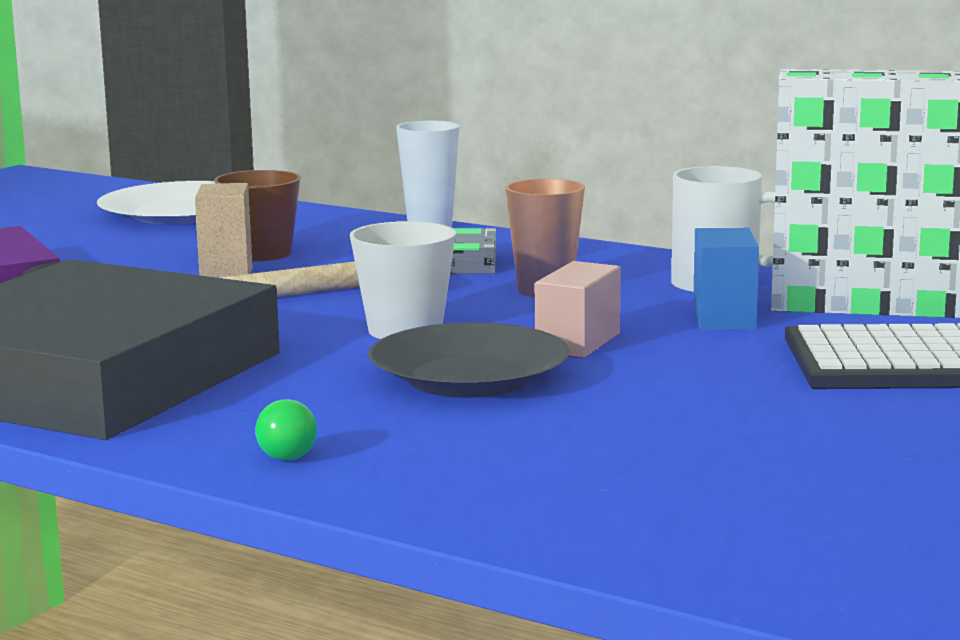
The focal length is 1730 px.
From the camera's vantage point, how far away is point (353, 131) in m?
4.03

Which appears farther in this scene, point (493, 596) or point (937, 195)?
point (937, 195)

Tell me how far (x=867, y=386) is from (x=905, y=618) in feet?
1.31

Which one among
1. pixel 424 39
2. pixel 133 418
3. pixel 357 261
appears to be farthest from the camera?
pixel 424 39

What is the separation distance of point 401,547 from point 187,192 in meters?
1.05

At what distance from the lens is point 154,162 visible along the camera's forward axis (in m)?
3.17

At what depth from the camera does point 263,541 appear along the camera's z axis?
1.13m

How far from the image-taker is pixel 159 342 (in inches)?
51.19

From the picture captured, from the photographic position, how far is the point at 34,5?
13.057ft

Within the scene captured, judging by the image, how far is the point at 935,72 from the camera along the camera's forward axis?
1519 mm

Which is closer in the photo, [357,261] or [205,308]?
[205,308]

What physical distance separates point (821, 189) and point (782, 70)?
0.12m

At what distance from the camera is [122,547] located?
8.627 feet

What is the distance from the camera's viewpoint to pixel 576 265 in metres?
1.48

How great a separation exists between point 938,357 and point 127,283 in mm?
663

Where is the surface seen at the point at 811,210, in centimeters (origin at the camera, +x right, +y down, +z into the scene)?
(29.2, -9.6, 152.4)

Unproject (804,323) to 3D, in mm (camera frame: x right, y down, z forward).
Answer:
(284, 3, 1519)
